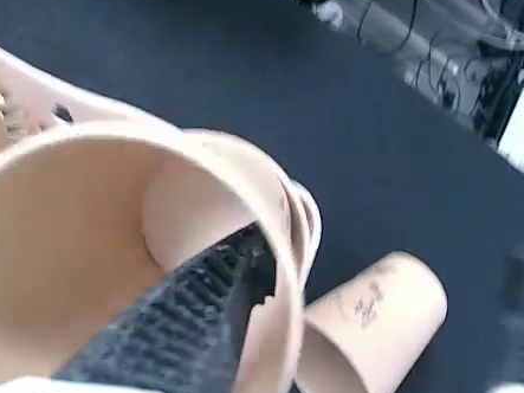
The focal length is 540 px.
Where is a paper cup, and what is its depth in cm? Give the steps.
Position in the image: (372, 326)
Edges: (313, 303), (411, 365)
Span in pixels = √((411 - 313)² + (365 - 303)²) = 116 px
Real span ≈ 6.6 cm
Distance from the camera = focal length · real span / span in pixels = 540 · 6.6 / 116 = 30.7 cm
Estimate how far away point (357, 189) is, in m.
0.401
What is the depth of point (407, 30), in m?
1.385
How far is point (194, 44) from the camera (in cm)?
40.2
